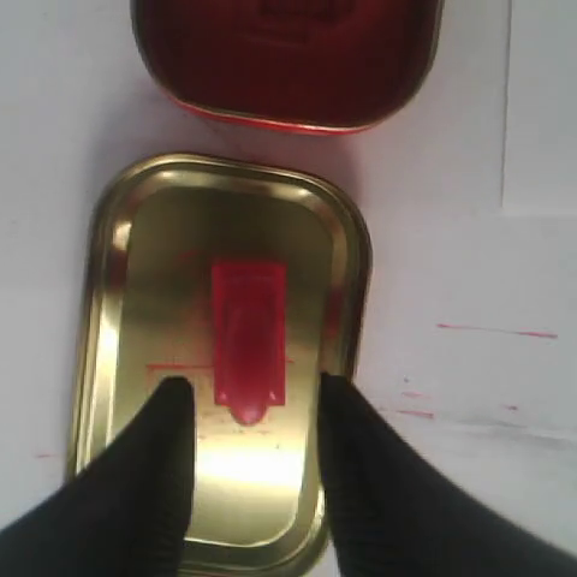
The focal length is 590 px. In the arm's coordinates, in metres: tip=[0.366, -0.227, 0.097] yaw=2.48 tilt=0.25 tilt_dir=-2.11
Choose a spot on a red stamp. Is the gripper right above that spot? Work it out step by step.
Red stamp: pixel (250, 340)
Where the gripper would land: (257, 378)
Gap right in the image ≈ -0.001 m
Gap up in the image ≈ 0.008 m
Image right, in the arm's axes = (cos(yaw), sin(yaw)) = (cos(2.48), sin(2.48)) = (-0.789, 0.614)
Image up, in the arm's axes = (-sin(yaw), cos(yaw)) = (-0.614, -0.789)
Move = gap right · image right + gap up · image up = -0.001 · (-0.789, 0.614) + 0.008 · (-0.614, -0.789) = (-0.004, -0.007) m
Goal = tip + move = (0.366, -0.227) + (-0.004, -0.007) = (0.362, -0.234) m
Length of the move = √((-0.004)² + (-0.007)²) = 0.008 m
Lined up (within 0.02 m)? 0.008 < 0.02, so yes
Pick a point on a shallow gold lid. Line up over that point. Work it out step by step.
Shallow gold lid: pixel (148, 254)
Where the gripper would land: (257, 378)
Gap right in the image ≈ -0.034 m
Gap up in the image ≈ 0.026 m
Image right, in the arm's axes = (cos(yaw), sin(yaw)) = (cos(2.48), sin(2.48)) = (-0.789, 0.614)
Image up, in the arm's axes = (-sin(yaw), cos(yaw)) = (-0.614, -0.789)
Move = gap right · image right + gap up · image up = -0.034 · (-0.789, 0.614) + 0.026 · (-0.614, -0.789) = (0.011, -0.041) m
Goal = tip + move = (0.366, -0.227) + (0.011, -0.041) = (0.377, -0.268) m
Length of the move = √(0.011² + (-0.041)²) = 0.042 m
Lined up before the move (within 0.02 m)? 0.042 ≥ 0.02, so no
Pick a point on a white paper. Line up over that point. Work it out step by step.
White paper: pixel (569, 107)
Where the gripper would land: (257, 378)
Gap right in the image ≈ 0.095 m
Gap up in the image ≈ 0.073 m
Image right, in the arm's axes = (cos(yaw), sin(yaw)) = (cos(2.48), sin(2.48)) = (-0.789, 0.614)
Image up, in the arm's axes = (-sin(yaw), cos(yaw)) = (-0.614, -0.789)
Move = gap right · image right + gap up · image up = 0.095 · (-0.789, 0.614) + 0.073 · (-0.614, -0.789) = (-0.120, 0.001) m
Goal = tip + move = (0.366, -0.227) + (-0.120, 0.001) = (0.246, -0.226) m
Length of the move = √((-0.120)² + 0.001²) = 0.120 m
Lined up before the move (within 0.02 m)? 0.120 ≥ 0.02, so no
